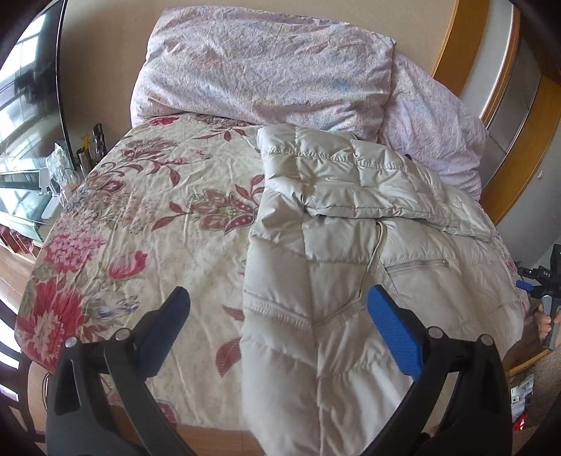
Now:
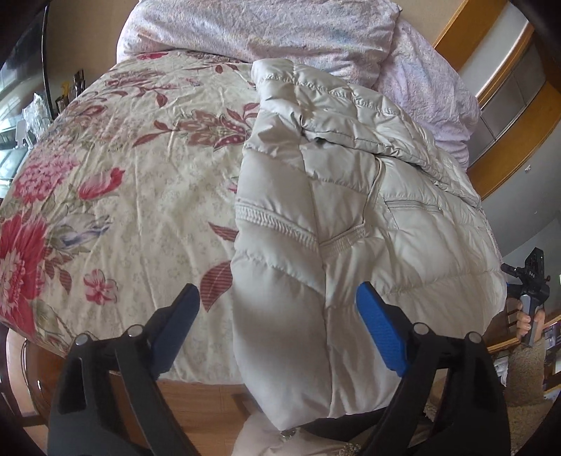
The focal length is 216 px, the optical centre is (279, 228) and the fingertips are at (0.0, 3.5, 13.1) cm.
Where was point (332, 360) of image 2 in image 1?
[321, 417]
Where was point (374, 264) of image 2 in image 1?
[366, 335]
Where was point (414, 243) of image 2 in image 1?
[412, 307]
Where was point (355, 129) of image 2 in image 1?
[355, 199]
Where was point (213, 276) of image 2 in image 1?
[226, 350]
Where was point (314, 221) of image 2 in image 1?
[309, 305]
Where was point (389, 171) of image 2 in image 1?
[390, 235]
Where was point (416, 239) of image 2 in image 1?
[414, 302]
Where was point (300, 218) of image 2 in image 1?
[296, 305]
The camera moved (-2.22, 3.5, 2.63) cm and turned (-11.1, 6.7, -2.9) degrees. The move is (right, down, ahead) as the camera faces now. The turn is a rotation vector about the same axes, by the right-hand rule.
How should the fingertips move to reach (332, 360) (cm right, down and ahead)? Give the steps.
Match in image 1: (321, 417)
Lens distortion: large, but it has little effect on this depth
Corrected for the turn = (321, 417) rotated by (11.1, -6.7, 2.9) degrees = (284, 352)
Parallax in x = 284 - 332 = -48 px
Pixels from centre = 284 - 279 = 5 px
Depth = (focal length * move right - pixels from centre * move ahead) / parallax = (216 * (-2.22) - 5 * 2.63) / (-48) = (-479.52 - 13.15) / (-48) = -492.67 / (-48) = 10.3 cm
Right of the camera ≈ 3.0 cm
Down from the camera ≈ 7.4 cm
Offset = (right, down, depth) - fingertips = (3.0, 7.4, 10.3) - (0.0, 3.5, 13.1) = (3.0, 3.9, -2.8) cm
Between the fingers? no
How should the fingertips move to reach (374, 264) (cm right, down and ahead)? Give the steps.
Match in image 1: (366, 335)
Lens distortion: too large to triangulate
Estimated depth ≈ 15.2 cm
Right of the camera ≈ 7.2 cm
Down from the camera ≈ 2.7 cm
Offset = (right, down, depth) - fingertips = (7.2, 2.7, 15.2) - (0.0, 3.5, 13.1) = (7.2, -0.8, 2.1) cm
Between the fingers? no
